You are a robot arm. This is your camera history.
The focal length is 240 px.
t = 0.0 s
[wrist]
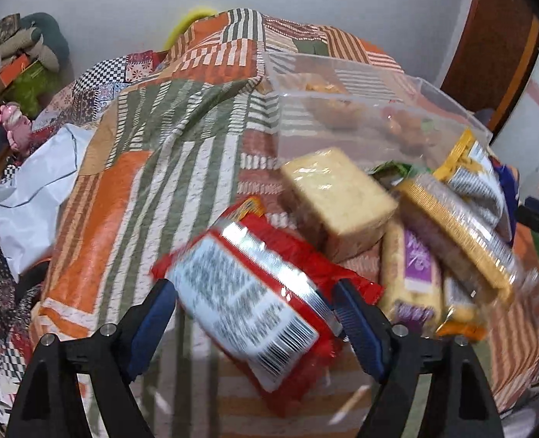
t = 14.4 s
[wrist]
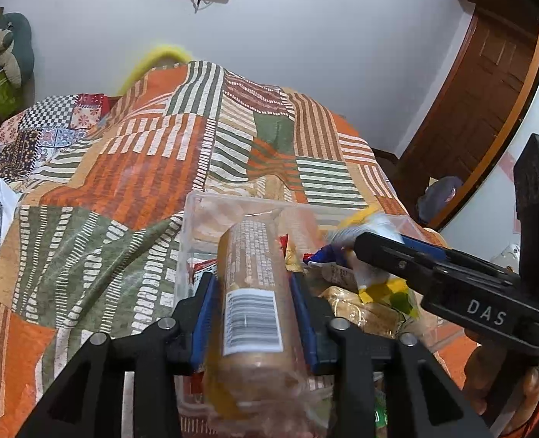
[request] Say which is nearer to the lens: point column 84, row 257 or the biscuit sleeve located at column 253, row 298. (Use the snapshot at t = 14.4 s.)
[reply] biscuit sleeve located at column 253, row 298
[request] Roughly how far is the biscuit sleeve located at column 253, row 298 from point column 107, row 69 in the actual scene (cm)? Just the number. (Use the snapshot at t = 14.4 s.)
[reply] 146.7
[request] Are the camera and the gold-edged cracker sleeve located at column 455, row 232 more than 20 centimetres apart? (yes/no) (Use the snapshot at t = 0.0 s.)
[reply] no
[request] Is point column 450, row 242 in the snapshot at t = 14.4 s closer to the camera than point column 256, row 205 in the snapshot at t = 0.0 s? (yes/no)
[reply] no
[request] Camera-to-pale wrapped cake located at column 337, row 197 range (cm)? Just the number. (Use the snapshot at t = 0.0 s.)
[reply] 14.4
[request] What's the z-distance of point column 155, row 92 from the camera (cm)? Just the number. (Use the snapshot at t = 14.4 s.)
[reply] 44.3
